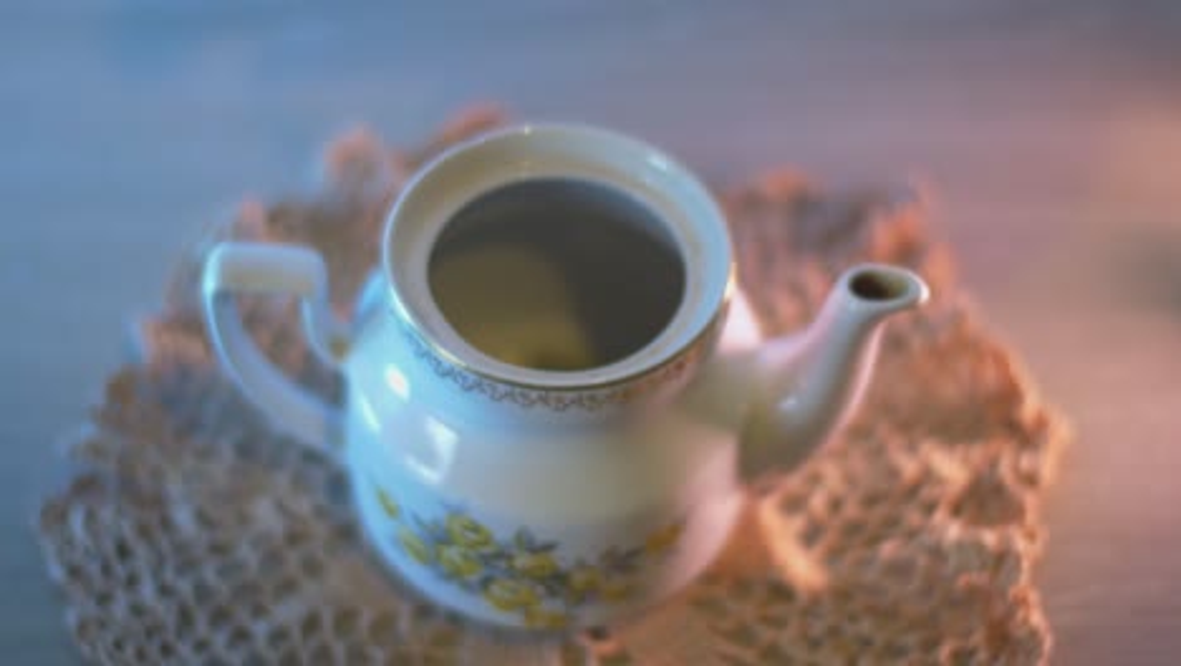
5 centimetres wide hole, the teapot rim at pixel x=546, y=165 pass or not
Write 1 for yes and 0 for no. 0
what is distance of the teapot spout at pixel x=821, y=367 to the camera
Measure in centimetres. 57.7 centimetres
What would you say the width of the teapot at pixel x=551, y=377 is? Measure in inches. 7.3 inches
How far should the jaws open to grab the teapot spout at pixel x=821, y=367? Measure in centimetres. 3.0 centimetres
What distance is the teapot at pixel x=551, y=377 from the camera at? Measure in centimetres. 54.6 centimetres
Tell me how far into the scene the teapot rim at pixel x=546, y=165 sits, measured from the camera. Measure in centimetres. 60.0 centimetres
